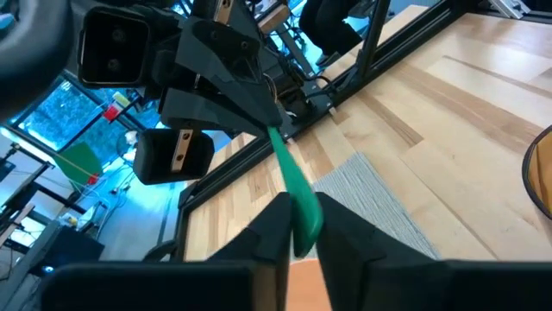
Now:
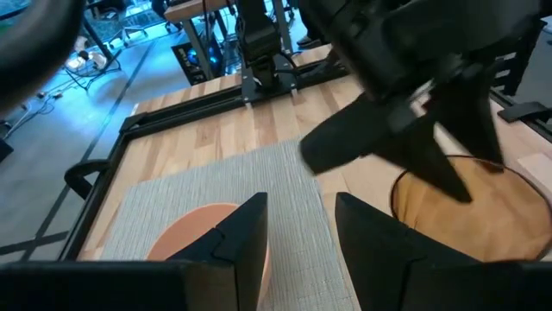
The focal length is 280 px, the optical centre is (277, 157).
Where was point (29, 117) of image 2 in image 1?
[110, 214]
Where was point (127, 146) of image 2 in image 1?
[188, 220]
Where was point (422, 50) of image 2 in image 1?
moved
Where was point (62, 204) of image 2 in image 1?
hidden
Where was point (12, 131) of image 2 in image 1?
[101, 230]
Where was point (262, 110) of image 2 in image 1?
[306, 141]
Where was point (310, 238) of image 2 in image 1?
hidden
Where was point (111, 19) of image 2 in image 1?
[151, 107]
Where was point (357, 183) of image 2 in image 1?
[446, 187]
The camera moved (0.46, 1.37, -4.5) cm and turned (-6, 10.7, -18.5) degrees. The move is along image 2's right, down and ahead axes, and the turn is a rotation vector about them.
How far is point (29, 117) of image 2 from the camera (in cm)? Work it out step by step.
Match in image 1: (110, 214)
Lens distortion: small
Corrected for the turn = (110, 214) rotated by (6, -10.7, 18.5) degrees = (25, 118)
Parallax in x = 25 - 29 = -4 px, too small to triangulate
Depth ≈ 339.9 cm
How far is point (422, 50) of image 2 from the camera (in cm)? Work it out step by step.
Match in image 1: it moved, so can't triangulate
Depth ≈ 13.9 cm
